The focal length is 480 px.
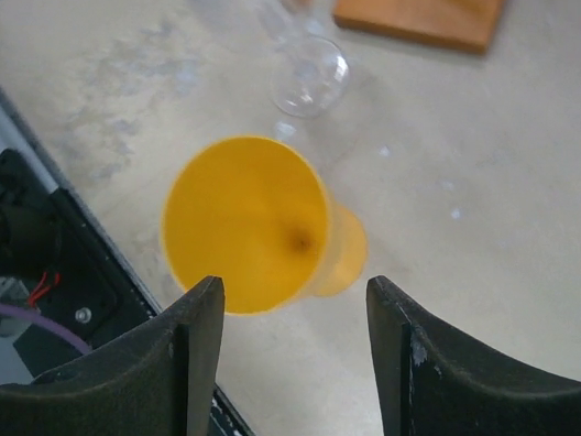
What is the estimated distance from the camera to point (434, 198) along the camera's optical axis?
0.36 meters

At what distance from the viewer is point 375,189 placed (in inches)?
14.54

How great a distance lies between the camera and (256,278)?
0.29 meters

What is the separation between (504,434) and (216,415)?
367 mm

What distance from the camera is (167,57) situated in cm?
44.0

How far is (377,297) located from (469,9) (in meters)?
0.30

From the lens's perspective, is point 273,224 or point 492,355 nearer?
point 492,355

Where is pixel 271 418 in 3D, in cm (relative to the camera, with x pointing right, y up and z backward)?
(-1.5, -15.9, -37.1)

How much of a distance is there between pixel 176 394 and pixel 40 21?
1.693ft

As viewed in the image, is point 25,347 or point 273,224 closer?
point 273,224

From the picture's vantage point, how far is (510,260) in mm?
335

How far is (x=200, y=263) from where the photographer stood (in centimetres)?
24.4

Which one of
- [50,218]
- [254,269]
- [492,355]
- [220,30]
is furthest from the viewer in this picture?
[50,218]

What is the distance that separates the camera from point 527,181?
33.8 cm

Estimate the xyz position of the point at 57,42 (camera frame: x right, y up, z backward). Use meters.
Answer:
(-0.230, 0.173, -0.480)

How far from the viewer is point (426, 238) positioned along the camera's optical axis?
35.4 cm

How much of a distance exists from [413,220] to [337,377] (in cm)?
13.2

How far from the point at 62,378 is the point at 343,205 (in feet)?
1.03

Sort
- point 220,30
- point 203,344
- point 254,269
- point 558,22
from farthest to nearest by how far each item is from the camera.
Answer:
1. point 558,22
2. point 254,269
3. point 220,30
4. point 203,344

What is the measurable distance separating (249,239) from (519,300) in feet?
0.64

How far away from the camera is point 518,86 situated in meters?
0.35

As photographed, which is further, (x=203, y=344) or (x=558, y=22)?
(x=558, y=22)

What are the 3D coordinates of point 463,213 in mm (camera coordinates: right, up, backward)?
(127, 3, -348)
